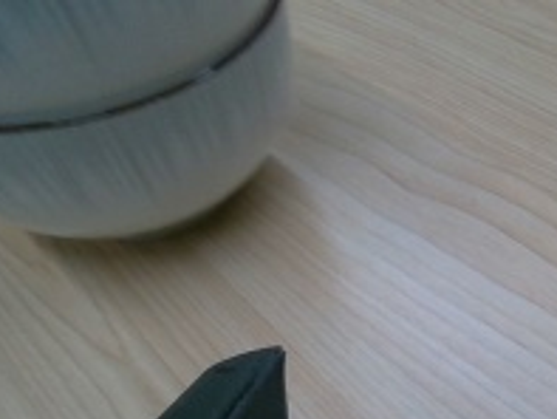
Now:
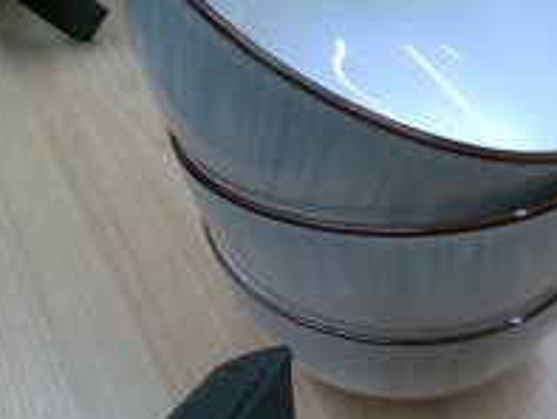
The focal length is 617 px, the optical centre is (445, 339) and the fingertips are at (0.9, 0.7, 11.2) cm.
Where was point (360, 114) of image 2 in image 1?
out of view
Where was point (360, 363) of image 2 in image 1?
[24, 172]
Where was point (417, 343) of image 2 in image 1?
[62, 124]
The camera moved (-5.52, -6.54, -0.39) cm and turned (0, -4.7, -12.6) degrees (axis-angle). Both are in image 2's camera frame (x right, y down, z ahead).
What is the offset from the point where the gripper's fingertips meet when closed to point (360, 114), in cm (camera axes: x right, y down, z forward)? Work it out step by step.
Match in image 1: out of view, so can't triangulate
Estimated depth ≈ 10.0 cm
Right of the camera = (x − centre x) × depth / focal length = (360 − 445) × 10.0 / 617 = -1.4 cm
Down from the camera = (y − centre y) × depth / focal length = (114 − 339) × 10.0 / 617 = -3.6 cm
Offset = (right, down, depth) − fingertips = (-1.4, -3.6, 10.0) − (0.9, 0.7, 11.2) = (-2.3, -4.3, -1.2) cm
Between the fingers? no
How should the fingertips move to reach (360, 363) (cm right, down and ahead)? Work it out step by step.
Match in image 1: (24, 172)
Lens distortion: small
Without the rotation = (24, 172) rotated by (0, 4.7, 12.6) degrees = (137, 102)
Parallax in y = 102 − 363 = -261 px
Pixels from centre = 102 − 339 = -237 px
Depth = (focal length × move down − pixels from centre × move ahead) / parallax = (617 × (-6.54) − (-237) × (-0.39)) / (-261) = (-4035.18 − 92.43) / (-261) = -4127.61 / (-261) = 15.8 cm
Right of the camera = (x − centre x) × depth / focal length = (360 − 445) × 15.8 / 617 = -2.2 cm
Down from the camera = (y − centre y) × depth / focal length = (363 − 339) × 15.8 / 617 = 0.6 cm
Offset = (right, down, depth) − fingertips = (-2.2, 0.6, 15.8) − (0.9, 0.7, 11.2) = (-3.1, -0.1, 4.6) cm
Between the fingers? no
